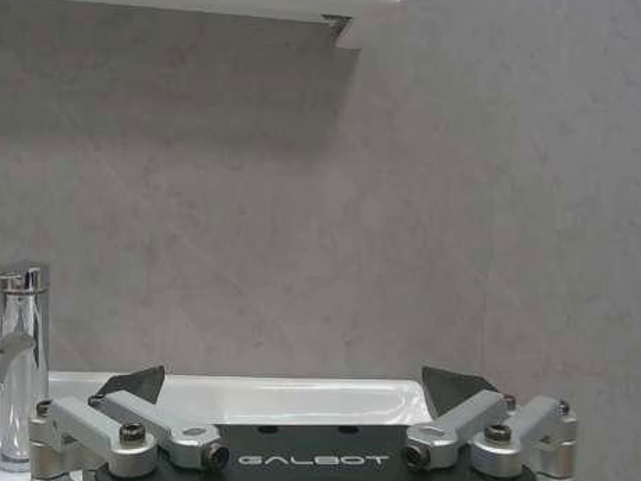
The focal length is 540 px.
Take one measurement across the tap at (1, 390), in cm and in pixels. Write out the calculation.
Physical span ≈ 18.7 cm
Edge pixels: (1, 467), (3, 266)
Span in pixels = √((3 - 1)² + (467 - 266)²) = 201 px
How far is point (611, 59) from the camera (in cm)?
61.0
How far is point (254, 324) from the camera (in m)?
0.587
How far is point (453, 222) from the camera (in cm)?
60.3
